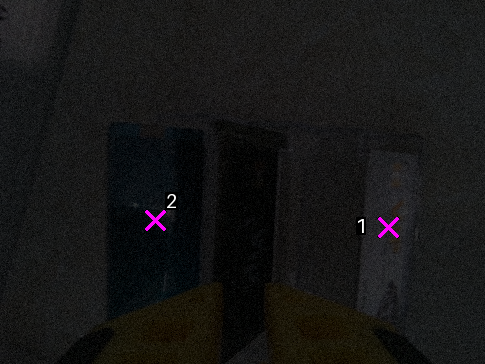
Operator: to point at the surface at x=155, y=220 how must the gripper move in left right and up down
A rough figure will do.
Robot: 3 cm left, 2 cm up
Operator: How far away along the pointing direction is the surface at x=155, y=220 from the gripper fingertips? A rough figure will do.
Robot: roughly 2 cm
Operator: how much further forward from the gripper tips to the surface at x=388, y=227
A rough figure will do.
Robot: roughly 4 cm
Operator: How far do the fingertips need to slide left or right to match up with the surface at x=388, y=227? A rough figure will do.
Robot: 7 cm right
